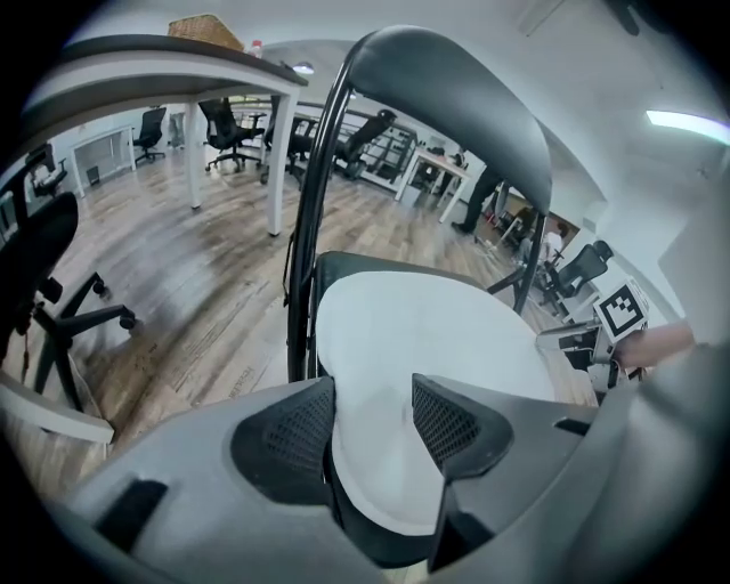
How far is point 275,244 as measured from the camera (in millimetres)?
817

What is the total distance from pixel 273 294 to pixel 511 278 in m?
0.775

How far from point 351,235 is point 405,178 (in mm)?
1533

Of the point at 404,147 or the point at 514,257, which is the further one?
the point at 514,257

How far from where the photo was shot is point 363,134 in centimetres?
158.6

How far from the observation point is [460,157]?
3337 millimetres

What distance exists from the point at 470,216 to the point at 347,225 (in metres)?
1.895

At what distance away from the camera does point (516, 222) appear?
327.6 cm

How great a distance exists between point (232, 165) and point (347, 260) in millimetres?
2440

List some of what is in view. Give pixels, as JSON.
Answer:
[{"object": "cushion", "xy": [434, 342]}, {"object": "table", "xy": [171, 57]}]

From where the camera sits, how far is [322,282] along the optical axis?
23.5 cm

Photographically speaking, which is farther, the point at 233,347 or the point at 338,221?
the point at 338,221

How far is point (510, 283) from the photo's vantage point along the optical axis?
35.2 centimetres

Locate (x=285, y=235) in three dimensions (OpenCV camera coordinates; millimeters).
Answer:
(-479, -326, 894)

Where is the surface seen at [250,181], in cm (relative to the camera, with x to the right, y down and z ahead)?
(-111.5, -103.4, 125.2)

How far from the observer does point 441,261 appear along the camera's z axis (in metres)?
1.344

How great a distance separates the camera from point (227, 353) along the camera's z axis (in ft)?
1.429

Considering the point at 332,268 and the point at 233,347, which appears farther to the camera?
the point at 233,347
